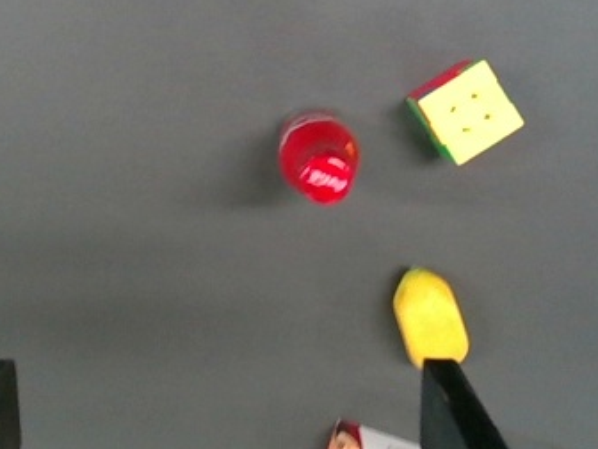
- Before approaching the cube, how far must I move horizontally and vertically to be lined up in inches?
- Right 6.3 inches; up 1.0 inches
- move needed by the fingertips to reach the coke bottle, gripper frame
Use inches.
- Right 1.7 inches; up 0.4 inches; forward 8.9 inches
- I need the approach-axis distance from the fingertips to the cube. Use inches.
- 13.8 inches
